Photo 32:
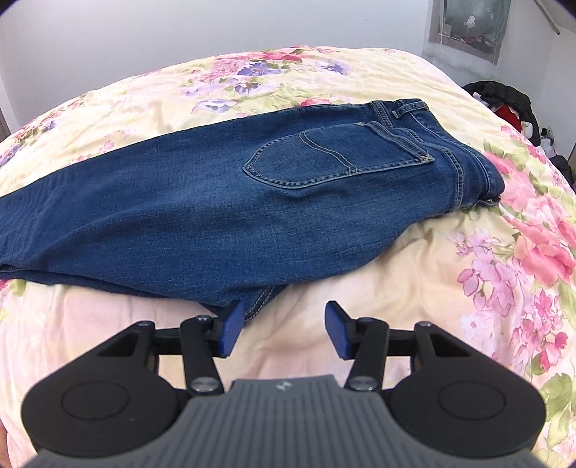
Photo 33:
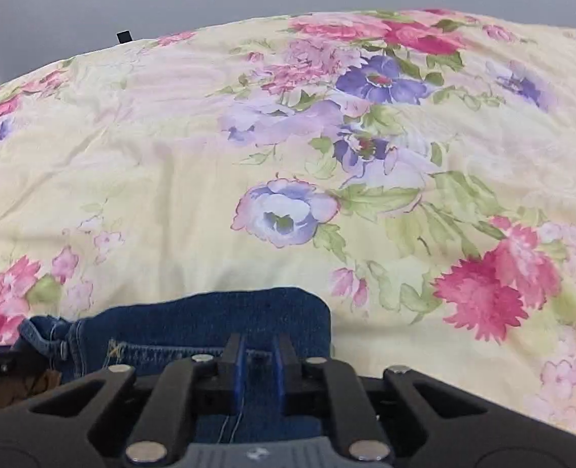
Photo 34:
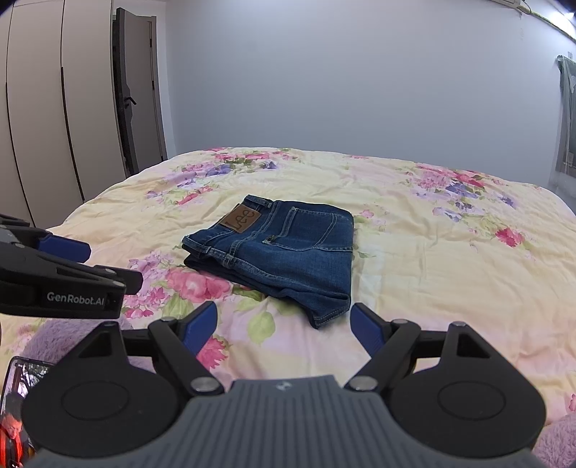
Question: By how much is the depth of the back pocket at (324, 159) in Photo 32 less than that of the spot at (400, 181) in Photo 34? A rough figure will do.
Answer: 52 centimeters

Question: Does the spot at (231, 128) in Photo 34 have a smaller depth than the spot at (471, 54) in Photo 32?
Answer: no

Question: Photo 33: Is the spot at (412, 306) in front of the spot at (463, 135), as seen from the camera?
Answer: yes

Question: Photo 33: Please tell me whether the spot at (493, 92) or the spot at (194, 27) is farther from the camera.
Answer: the spot at (194, 27)

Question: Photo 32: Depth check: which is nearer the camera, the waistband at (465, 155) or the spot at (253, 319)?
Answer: the spot at (253, 319)

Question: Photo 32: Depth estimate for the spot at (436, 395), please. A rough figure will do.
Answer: 5 centimeters

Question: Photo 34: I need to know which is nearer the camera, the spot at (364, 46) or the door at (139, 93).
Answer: the spot at (364, 46)

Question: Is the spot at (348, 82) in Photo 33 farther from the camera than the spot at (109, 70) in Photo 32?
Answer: no

